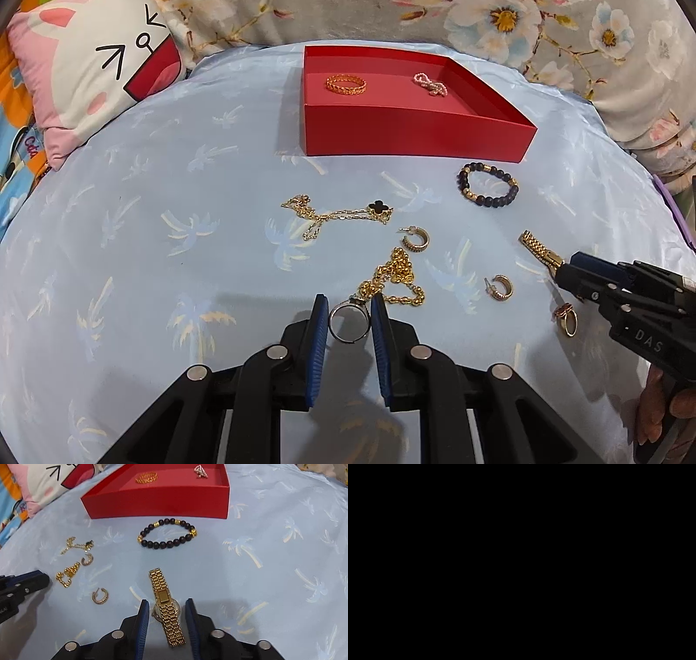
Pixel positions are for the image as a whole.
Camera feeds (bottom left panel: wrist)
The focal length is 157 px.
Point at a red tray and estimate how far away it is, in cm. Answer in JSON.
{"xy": [155, 503], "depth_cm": 21.2}
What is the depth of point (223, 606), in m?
0.126
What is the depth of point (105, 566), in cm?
17.7
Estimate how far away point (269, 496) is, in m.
0.229
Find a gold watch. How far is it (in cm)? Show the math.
Pixel: (167, 611)
Endpoints: (152, 609), (179, 605)
Size in pixels = sqrt((179 - 152)**2 + (609 - 605)**2) = 27 px
Real size ~ 2.3 cm
Depth = focal length * real size / size in pixels = 157 * 2.3 / 27 = 13.4 cm
